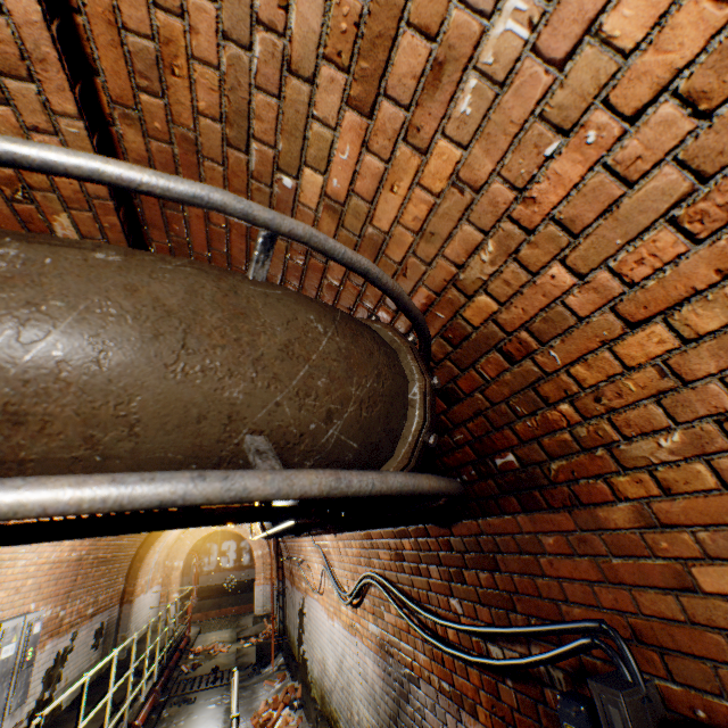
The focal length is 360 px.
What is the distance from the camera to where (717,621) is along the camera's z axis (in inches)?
40.6

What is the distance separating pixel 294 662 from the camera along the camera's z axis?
8906 millimetres

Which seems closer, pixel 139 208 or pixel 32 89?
pixel 32 89

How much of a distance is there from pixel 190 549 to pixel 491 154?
66.2 feet

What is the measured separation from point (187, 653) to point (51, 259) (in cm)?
1759

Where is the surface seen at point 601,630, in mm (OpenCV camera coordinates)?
(863, 971, 1325)

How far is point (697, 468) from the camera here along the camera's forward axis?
0.98m

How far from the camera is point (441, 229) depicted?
1.17m

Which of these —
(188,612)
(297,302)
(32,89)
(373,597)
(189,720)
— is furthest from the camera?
(188,612)

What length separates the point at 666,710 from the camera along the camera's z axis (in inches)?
46.8

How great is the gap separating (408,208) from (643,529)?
4.18 ft

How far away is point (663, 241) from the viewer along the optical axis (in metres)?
0.82

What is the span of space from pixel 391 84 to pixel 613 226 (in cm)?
66

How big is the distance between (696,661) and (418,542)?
5.67 ft

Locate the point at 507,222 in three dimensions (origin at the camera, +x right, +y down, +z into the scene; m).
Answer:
(0.41, -0.40, 1.03)

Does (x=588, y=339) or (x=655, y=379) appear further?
(x=588, y=339)

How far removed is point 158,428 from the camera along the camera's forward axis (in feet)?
1.74

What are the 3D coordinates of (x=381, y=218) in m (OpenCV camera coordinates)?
(0.06, -0.50, 1.26)

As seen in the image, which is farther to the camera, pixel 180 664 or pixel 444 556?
pixel 180 664

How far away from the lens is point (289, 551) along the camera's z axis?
9984mm

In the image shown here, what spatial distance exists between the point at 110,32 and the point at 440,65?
94cm

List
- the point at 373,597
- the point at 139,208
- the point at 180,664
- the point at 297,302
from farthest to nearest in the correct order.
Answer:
the point at 180,664
the point at 373,597
the point at 139,208
the point at 297,302

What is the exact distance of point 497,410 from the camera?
58.7 inches
